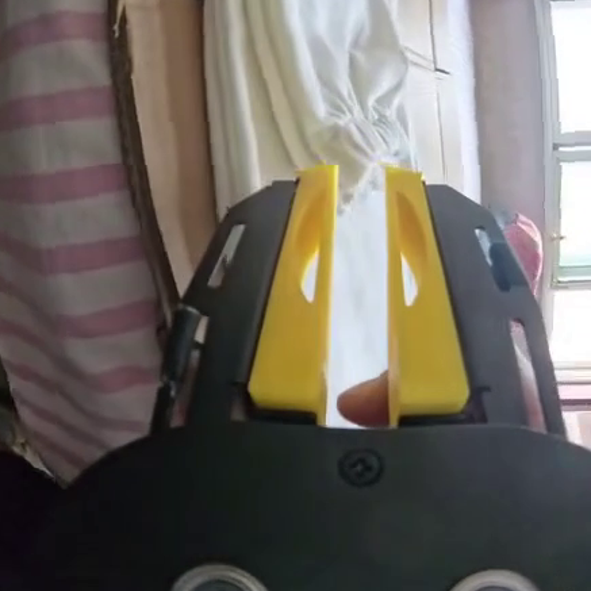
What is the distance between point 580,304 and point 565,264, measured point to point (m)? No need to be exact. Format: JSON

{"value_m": 0.5}

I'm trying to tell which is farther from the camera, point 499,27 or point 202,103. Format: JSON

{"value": "point 499,27"}

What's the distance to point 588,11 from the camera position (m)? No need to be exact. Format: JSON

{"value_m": 1.9}

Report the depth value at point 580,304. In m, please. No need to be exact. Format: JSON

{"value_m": 3.2}

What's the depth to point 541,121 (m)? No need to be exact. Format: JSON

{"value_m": 2.4}

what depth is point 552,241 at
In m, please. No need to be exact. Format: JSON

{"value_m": 2.9}

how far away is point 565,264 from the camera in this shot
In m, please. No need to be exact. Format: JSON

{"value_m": 3.1}

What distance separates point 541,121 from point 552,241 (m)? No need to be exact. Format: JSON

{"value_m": 1.1}

